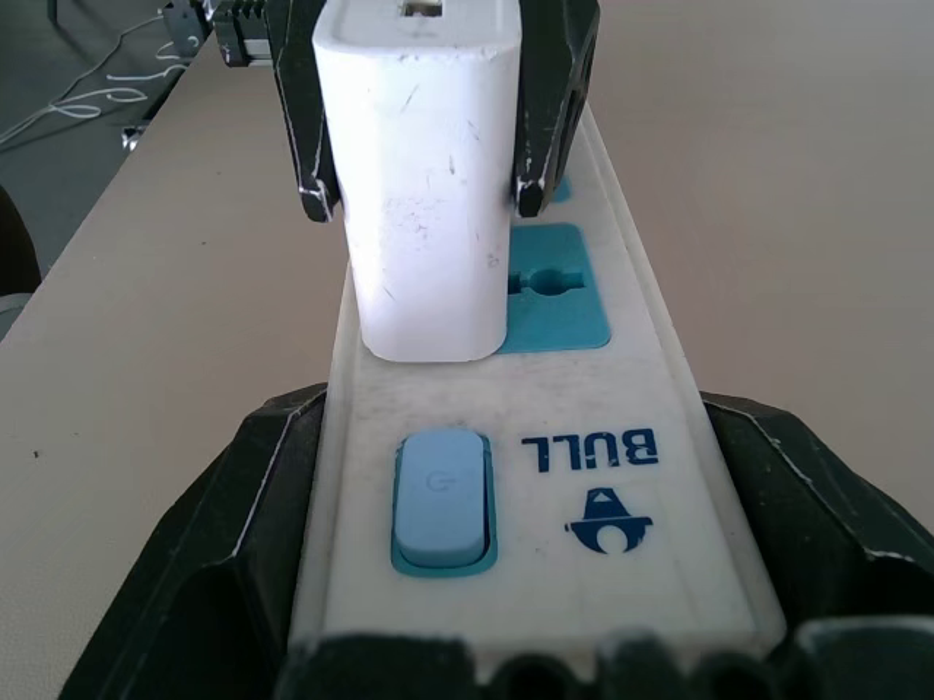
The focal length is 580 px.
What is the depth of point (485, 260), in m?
0.082
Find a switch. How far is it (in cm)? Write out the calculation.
Position in the image: (440, 528)
Edge pixels: (440, 429), (440, 568)
Size in pixels = 568 - 429 = 139 px
True size ≈ 1.8 cm
Depth = focal length · true size / size in pixels = 580 · 1.8 / 139 = 7.5 cm
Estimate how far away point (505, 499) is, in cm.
7.7
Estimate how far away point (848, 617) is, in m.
0.060
